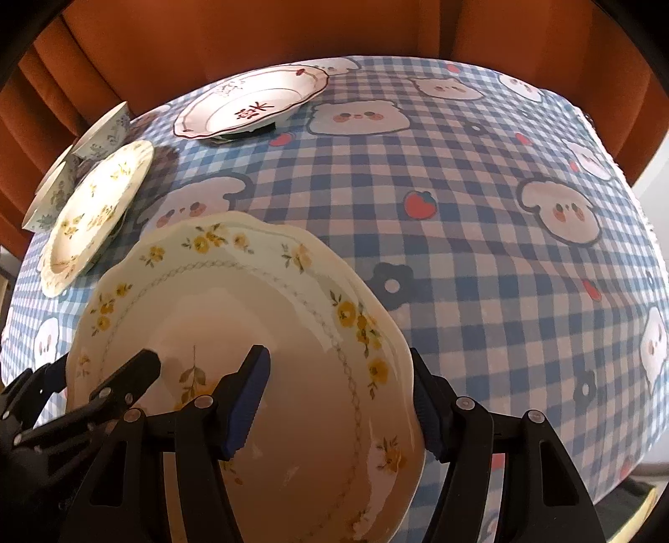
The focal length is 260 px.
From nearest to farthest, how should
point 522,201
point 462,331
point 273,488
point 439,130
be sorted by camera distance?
point 273,488 < point 462,331 < point 522,201 < point 439,130

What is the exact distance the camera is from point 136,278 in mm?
130

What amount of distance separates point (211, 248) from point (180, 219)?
0.082 meters

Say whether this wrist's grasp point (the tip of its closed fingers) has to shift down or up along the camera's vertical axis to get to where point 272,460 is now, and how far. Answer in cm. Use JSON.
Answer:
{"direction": "down", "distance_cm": 4.8}

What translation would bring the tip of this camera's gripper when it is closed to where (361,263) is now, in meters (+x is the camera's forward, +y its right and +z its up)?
(0.019, 0.016, 0.050)

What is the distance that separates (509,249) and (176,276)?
0.214 meters

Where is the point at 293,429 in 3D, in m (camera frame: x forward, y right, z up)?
(0.106, -0.018, -0.066)

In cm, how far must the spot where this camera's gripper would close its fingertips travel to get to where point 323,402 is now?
2.8

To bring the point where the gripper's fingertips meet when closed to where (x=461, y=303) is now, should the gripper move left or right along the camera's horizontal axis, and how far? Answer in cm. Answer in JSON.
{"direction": "right", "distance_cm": 7.2}

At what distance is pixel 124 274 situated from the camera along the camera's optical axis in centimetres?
12.6

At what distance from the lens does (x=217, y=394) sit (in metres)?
0.076

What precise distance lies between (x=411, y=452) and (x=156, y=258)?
0.543ft

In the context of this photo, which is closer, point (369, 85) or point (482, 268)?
point (482, 268)

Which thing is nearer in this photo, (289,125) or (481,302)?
(481,302)

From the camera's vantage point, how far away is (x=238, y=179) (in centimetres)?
19.1

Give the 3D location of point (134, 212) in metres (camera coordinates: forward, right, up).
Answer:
(0.197, -0.201, 0.075)

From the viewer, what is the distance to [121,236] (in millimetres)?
186

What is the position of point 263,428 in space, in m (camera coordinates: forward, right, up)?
(0.109, -0.034, -0.069)

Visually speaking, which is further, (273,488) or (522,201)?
(522,201)

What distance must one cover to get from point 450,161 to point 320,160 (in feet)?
0.353

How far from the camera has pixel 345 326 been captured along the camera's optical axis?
0.106m

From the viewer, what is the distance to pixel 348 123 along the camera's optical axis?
0.692 feet

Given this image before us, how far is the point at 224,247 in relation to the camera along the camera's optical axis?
5.15 inches

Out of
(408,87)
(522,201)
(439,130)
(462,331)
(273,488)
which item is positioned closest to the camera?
(273,488)

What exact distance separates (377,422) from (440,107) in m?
0.305

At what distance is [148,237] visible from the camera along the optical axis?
130mm

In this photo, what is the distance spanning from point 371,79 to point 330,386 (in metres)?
0.357
